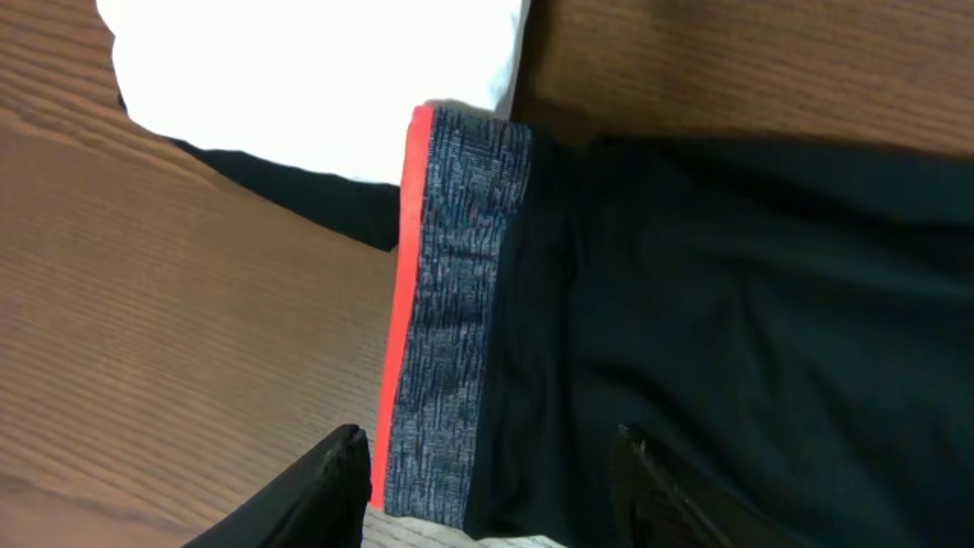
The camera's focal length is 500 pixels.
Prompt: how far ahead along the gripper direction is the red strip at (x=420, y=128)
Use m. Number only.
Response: 0.114

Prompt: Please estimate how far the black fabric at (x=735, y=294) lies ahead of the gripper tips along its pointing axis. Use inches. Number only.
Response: 5.3

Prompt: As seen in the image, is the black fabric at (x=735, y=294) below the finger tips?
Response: no

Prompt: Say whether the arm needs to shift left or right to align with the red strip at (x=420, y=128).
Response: left

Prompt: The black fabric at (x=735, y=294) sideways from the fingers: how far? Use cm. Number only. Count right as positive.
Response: 11.6

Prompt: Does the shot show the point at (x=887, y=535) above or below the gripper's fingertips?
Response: below

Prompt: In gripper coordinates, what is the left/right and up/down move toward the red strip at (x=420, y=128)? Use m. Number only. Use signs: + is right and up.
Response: (-0.025, 0.041)

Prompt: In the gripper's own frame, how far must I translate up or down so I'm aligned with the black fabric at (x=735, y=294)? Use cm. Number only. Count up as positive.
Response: -3.8

